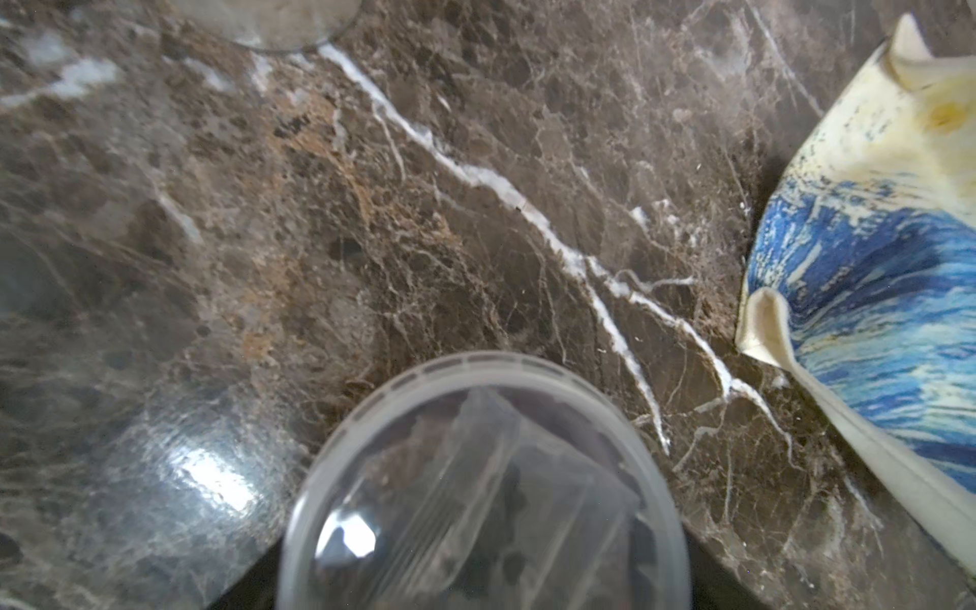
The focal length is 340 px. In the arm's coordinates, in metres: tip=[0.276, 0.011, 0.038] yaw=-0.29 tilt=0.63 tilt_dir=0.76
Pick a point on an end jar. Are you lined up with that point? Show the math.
End jar: pixel (483, 491)
Going straight down, the gripper lands at: (456, 459)
Offset right in the picture ≈ -0.011 m (measured in the arm's xy plane; from this camera angle, the point appears right of the landing spot)
Offset up in the picture ≈ 0.016 m (measured in the arm's xy plane; from this camera angle, the point appears below the landing spot)
Picture right, in the arm's axes = (cos(yaw), sin(yaw)) = (cos(-0.29), sin(-0.29)) = (0.958, -0.286)
Picture up, in the arm's axes = (-sin(yaw), cos(yaw)) = (0.286, 0.958)
Move = offset right · picture right + offset up · picture up = -0.011 · (0.958, -0.286) + 0.016 · (0.286, 0.958) = (-0.006, 0.018) m
Goal = tip + move = (0.276, 0.011) + (-0.006, 0.018) = (0.270, 0.029) m
Length of the move = √((-0.006)² + 0.018²) = 0.019 m
Lined up (within 0.02 m)? 0.019 < 0.02, so yes
